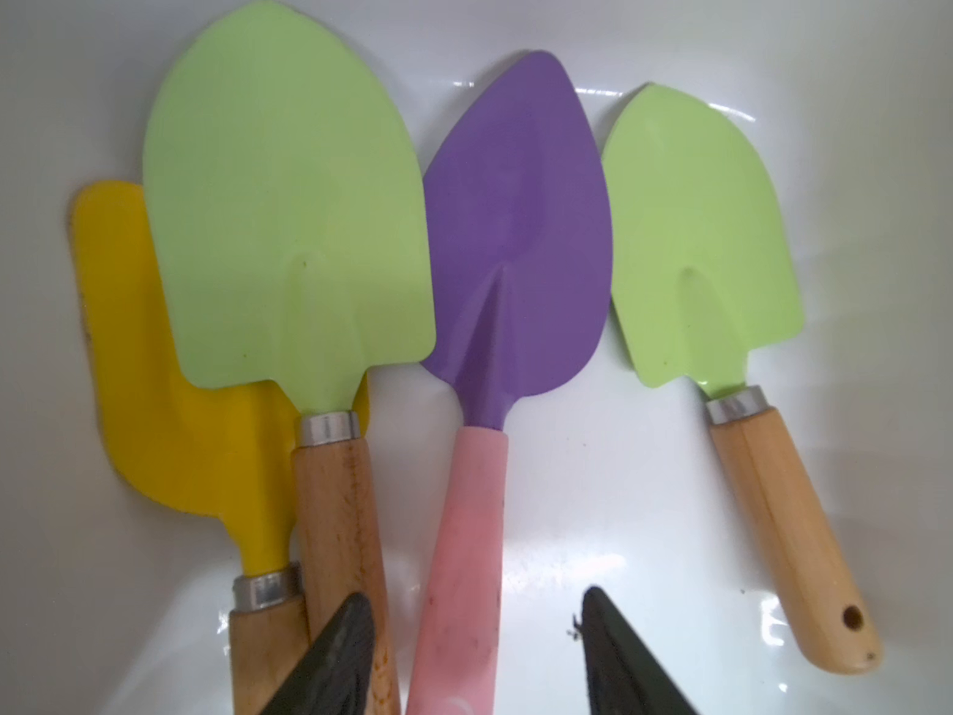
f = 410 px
**How long is a straight line from the fingertips to the wooden handle located at [343, 527]?**
Roughly 43 mm

**How long is a straight line from the fingertips to the pink handle located at [470, 539]?**
Roughly 25 mm

